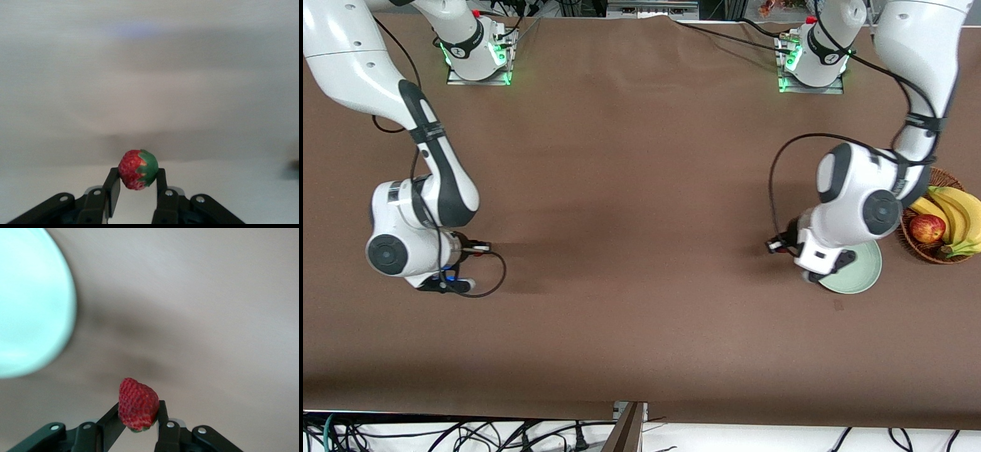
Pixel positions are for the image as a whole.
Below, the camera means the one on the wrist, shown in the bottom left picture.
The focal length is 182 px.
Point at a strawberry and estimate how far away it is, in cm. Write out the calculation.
Pixel: (137, 404)
Opposite edges: (136, 432), (140, 383)
Apparent span = √((140 - 136)² + (432 - 383)²) = 49 px
Physical span ≈ 3.5 cm
Distance from the camera = focal length · physical span / apparent span = 182 · 3.5 / 49 = 13.0 cm
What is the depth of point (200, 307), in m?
0.24
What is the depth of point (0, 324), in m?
0.22
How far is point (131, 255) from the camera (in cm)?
21.3
